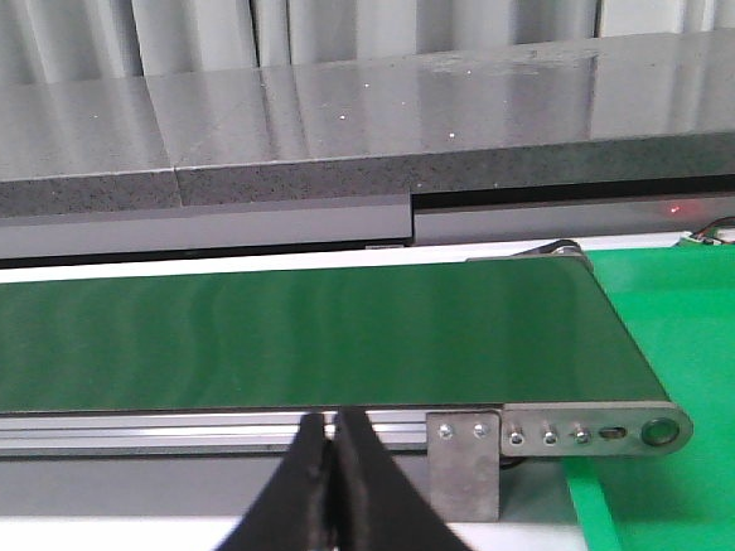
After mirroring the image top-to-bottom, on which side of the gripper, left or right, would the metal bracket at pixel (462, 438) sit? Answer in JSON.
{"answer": "right"}
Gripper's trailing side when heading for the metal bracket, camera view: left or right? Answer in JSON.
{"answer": "left"}
